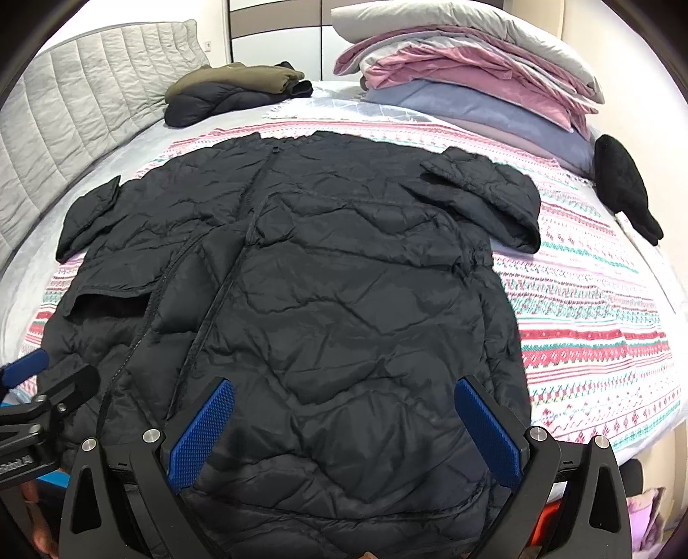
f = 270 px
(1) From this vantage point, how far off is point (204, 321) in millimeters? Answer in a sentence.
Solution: That's 176 millimetres.
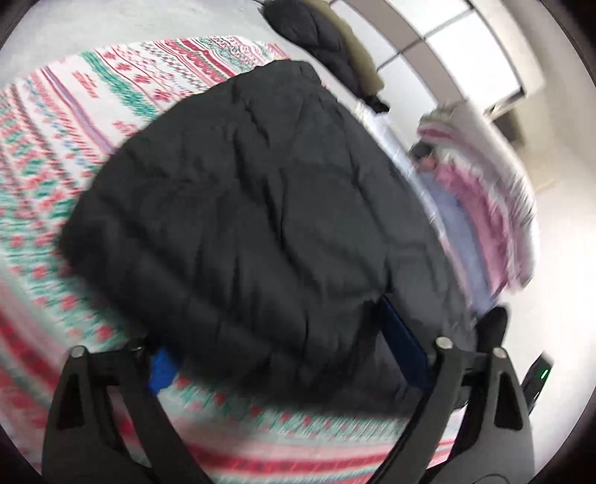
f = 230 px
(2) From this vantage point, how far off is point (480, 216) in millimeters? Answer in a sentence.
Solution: That's 655 millimetres.
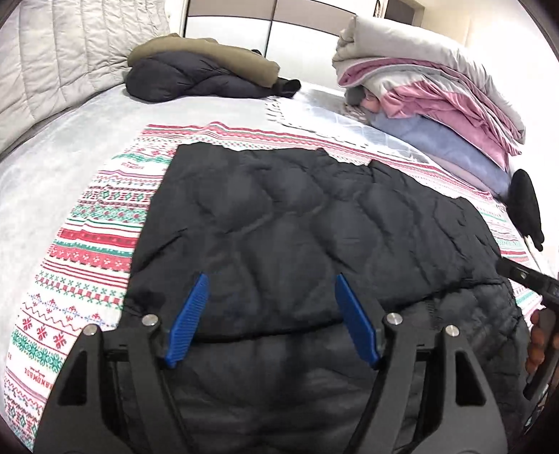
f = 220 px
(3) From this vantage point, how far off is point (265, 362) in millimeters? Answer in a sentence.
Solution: That's 122 millimetres.
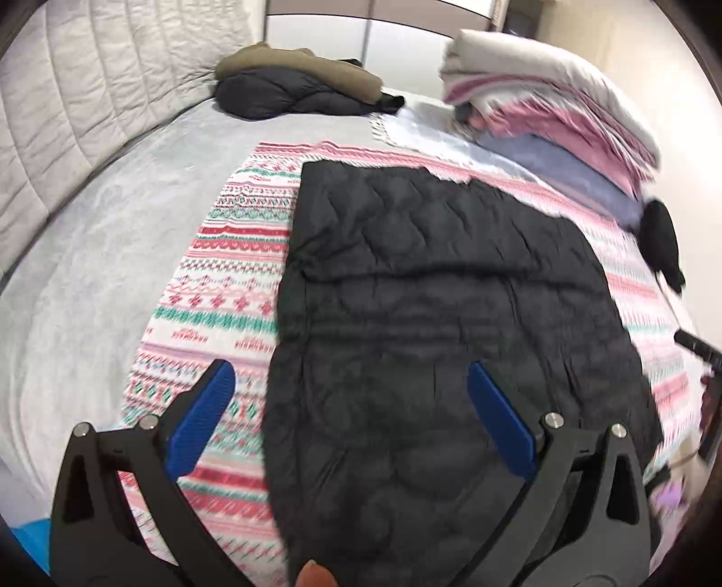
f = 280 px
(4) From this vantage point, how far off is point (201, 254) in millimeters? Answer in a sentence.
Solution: That's 309 millimetres.
